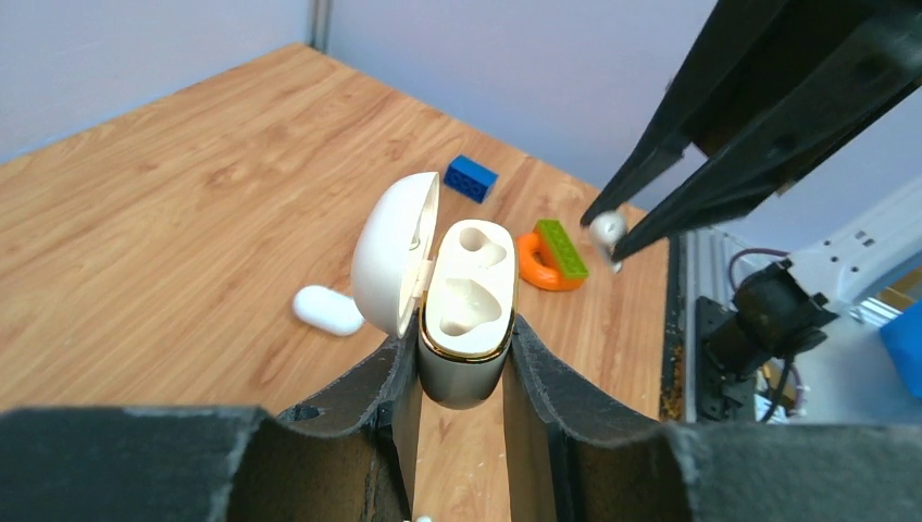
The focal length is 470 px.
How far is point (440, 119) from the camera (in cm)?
77.9
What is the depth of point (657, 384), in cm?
53.0
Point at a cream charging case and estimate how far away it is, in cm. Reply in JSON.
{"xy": [456, 287], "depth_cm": 11.8}
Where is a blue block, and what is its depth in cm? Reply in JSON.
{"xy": [469, 178], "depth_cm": 63.8}
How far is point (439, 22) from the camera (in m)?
0.760
